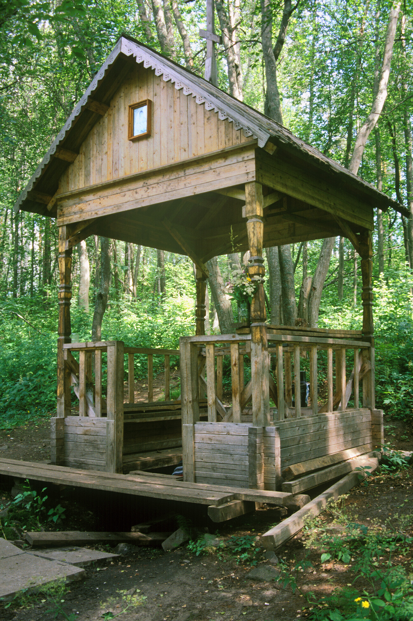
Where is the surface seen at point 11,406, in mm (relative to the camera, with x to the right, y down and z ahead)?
(-5061, 2508, 12844)

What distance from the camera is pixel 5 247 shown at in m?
27.1

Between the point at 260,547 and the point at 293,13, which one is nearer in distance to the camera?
the point at 260,547

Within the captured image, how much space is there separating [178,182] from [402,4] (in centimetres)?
1091

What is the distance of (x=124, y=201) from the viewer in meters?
7.33

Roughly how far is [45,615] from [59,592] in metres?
0.31

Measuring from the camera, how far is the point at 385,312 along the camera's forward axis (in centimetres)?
1408

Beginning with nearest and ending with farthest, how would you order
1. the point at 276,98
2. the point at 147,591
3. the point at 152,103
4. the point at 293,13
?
the point at 147,591 < the point at 152,103 < the point at 276,98 < the point at 293,13

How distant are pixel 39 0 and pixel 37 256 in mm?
19156

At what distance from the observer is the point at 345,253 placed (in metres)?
29.2

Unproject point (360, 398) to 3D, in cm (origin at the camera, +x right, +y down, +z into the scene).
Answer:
(347, 199, 1113)

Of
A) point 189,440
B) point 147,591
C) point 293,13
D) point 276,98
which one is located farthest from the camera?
point 293,13

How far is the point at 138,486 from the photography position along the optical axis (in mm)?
5566

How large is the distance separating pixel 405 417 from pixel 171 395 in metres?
5.95

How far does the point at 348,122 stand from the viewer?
1950cm

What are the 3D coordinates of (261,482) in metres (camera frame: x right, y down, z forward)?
(0.61, 1.91, 5.49)

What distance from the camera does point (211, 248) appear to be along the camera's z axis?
10352 mm

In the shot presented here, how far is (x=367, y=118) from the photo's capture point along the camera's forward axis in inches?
543

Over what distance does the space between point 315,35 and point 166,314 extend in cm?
1207

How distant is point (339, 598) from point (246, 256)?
495 inches

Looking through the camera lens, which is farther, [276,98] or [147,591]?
[276,98]

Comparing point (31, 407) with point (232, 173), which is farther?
point (31, 407)

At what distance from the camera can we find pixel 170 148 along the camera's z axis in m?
6.84
